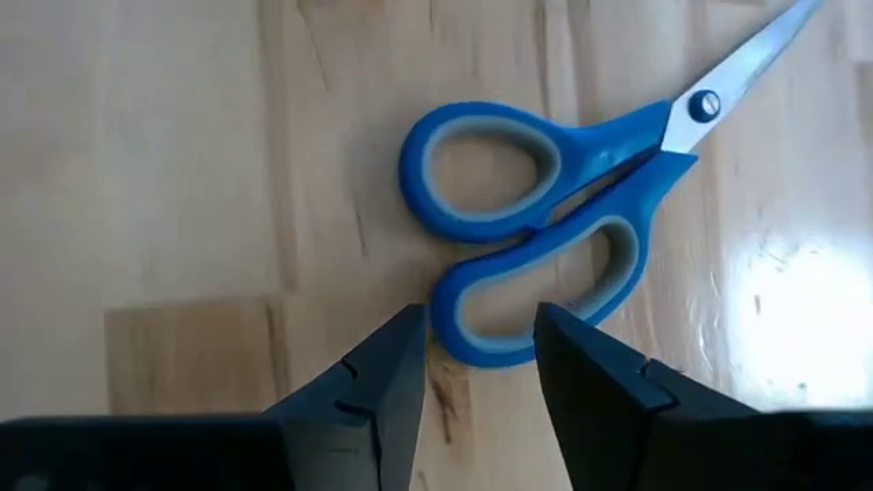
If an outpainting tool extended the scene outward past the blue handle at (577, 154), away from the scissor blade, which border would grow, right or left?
left
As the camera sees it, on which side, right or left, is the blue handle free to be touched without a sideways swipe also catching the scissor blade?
left
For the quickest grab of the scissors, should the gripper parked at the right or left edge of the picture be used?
right
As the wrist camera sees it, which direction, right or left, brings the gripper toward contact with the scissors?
right
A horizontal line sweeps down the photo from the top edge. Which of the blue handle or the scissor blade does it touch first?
the scissor blade
